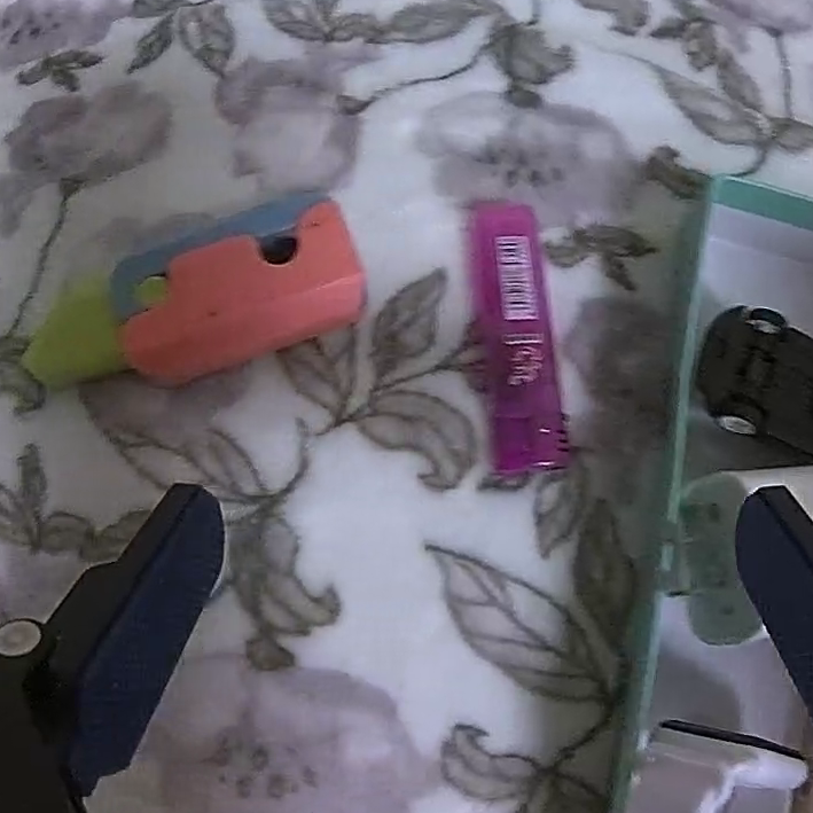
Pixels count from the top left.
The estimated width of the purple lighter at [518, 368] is 2.2 centimeters.
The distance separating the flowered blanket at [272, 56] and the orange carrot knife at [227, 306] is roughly 11.1 centimeters.
